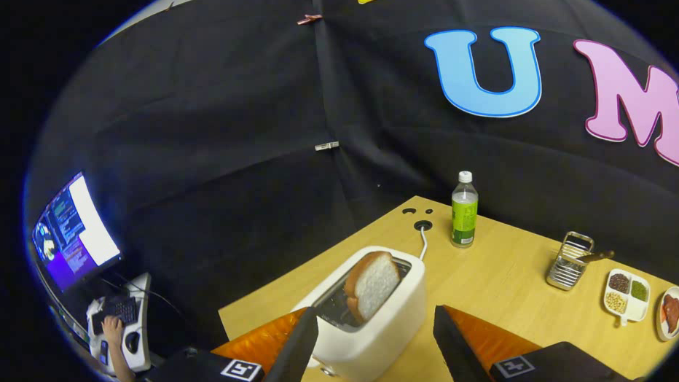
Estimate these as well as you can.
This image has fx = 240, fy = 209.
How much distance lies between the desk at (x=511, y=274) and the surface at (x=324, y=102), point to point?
Around 101 centimeters, point to point.
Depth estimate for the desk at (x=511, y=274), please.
Estimated at 38 centimeters.
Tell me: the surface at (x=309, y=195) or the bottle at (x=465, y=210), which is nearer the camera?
The bottle at (x=465, y=210), I think.
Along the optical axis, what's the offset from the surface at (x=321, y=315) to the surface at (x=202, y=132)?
The surface at (x=202, y=132) is farther by 49 centimeters.
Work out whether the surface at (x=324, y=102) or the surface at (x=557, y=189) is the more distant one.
the surface at (x=324, y=102)
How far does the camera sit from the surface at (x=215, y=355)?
I'd estimate 7 centimeters.
